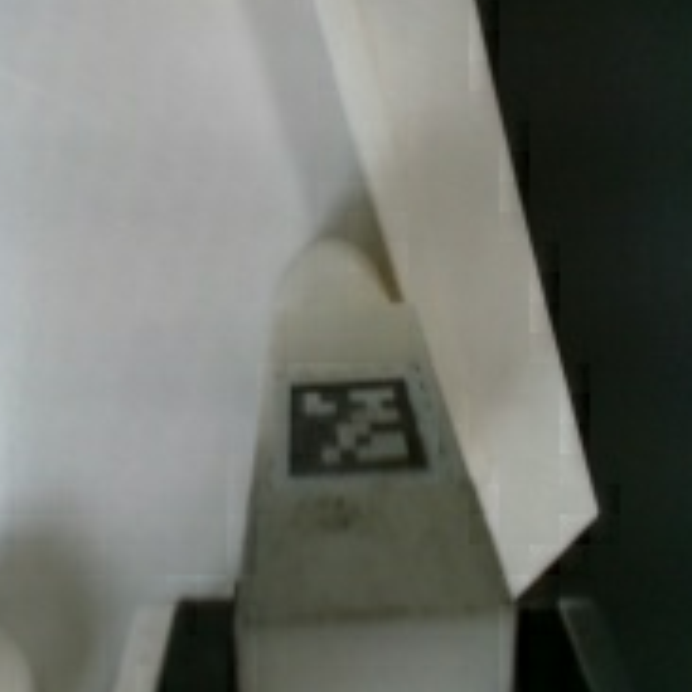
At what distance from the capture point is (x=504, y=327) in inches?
5.26

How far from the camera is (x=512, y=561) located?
5.77 inches

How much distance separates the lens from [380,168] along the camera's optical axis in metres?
0.124

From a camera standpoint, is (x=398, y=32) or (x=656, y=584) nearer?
(x=398, y=32)

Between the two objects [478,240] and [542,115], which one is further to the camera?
[542,115]

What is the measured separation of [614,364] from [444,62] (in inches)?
3.16

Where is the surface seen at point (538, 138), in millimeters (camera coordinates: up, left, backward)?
(30, -49, -154)

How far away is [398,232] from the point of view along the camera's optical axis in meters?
0.127

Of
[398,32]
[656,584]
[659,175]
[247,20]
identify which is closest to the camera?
[398,32]

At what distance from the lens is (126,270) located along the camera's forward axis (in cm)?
14.7

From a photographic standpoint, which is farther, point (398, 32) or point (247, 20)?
point (247, 20)

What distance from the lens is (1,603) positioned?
0.160 metres

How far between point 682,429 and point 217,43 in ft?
0.463

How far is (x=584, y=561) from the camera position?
0.179 m

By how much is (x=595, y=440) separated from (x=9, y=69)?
161 mm

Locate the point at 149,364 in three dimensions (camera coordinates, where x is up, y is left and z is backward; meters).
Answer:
(-0.003, 0.051, -0.152)

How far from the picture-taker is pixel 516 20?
0.147 m

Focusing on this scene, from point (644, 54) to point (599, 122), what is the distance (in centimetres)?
1.4

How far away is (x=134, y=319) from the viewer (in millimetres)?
150

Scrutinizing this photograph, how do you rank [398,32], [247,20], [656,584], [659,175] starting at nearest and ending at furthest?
[398,32], [247,20], [659,175], [656,584]

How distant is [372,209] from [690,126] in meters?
0.084

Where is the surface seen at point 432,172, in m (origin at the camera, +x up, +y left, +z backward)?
(0.020, -0.018, -0.125)

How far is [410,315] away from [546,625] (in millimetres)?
53
